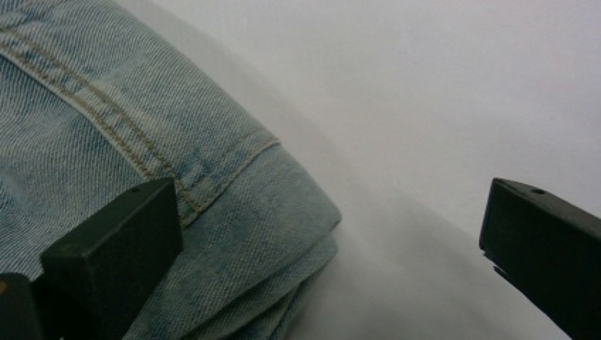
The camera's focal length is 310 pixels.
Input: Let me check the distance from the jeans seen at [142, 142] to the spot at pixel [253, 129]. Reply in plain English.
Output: They're about 3.1 cm apart.
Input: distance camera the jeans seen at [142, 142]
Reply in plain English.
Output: Depth: 8.7 cm.
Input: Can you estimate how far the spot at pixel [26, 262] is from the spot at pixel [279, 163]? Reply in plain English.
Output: It's about 7.7 cm.
